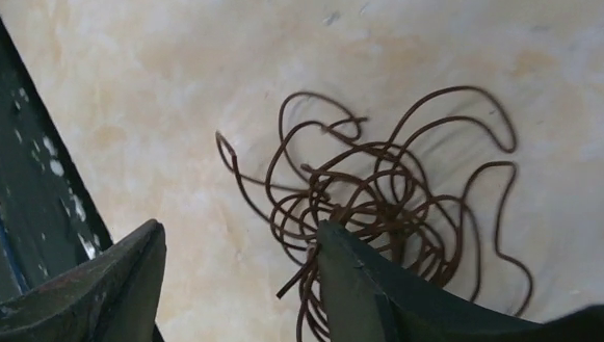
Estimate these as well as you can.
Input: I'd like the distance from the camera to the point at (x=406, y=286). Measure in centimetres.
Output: 9.1 centimetres.
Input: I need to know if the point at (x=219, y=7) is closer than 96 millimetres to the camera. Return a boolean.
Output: False
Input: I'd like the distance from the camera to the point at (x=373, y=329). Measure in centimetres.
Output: 8.7 centimetres.
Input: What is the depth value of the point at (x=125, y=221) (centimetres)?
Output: 24.1 centimetres.
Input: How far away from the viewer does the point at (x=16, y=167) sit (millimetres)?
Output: 272 millimetres.
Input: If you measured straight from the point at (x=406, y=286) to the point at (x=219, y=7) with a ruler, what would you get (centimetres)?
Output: 19.1 centimetres.
